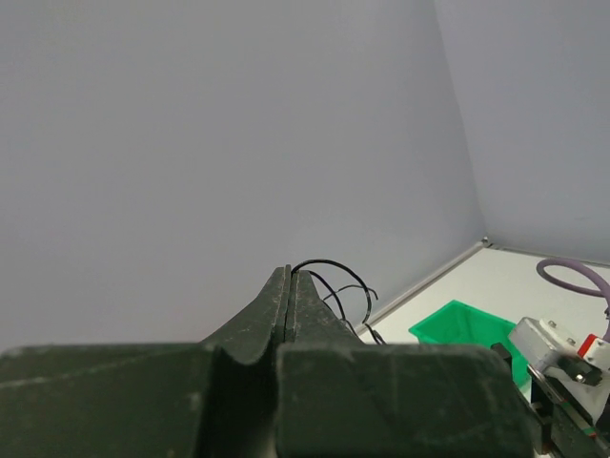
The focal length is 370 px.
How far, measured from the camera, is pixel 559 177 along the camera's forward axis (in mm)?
843

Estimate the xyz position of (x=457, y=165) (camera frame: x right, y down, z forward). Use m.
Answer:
(0.405, -0.185, 1.003)

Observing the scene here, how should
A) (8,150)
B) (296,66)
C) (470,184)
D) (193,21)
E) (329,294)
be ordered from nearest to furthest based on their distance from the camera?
(8,150), (193,21), (296,66), (329,294), (470,184)

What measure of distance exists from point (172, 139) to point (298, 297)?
63.2 centimetres

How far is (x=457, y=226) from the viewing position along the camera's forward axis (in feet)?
3.40

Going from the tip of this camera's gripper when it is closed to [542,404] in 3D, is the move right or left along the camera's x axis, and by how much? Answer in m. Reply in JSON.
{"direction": "right", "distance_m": 0.216}

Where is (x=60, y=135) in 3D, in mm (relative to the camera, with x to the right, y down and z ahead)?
(-392, -157, 584)

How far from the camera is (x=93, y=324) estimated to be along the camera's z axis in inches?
25.31

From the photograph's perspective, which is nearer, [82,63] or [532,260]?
[82,63]

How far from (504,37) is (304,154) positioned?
1.679 feet

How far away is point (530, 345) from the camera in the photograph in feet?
0.95

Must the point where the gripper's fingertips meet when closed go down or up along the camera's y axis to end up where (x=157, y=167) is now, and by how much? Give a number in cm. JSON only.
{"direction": "up", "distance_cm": 13.5}

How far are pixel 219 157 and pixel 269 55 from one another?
8.82 inches

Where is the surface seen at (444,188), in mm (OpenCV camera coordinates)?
(364, -122, 992)

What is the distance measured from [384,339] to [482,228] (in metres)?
0.50

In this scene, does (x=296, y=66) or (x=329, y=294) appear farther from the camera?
(x=329, y=294)

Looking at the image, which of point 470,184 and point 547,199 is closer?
point 547,199

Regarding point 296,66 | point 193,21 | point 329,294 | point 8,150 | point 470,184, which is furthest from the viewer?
point 470,184

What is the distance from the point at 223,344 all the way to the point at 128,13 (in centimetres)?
71.2

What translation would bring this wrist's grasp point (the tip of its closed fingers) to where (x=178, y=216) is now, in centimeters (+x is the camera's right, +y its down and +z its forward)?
(-23.2, -5.0, 53.7)

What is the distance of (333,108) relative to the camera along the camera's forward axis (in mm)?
805

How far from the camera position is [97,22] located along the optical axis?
588 mm

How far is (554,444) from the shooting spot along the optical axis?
327 millimetres

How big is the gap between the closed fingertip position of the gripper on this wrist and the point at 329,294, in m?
0.73

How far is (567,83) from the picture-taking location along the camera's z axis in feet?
2.45

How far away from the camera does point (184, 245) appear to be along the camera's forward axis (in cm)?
69.8

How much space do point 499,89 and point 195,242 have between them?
0.77m
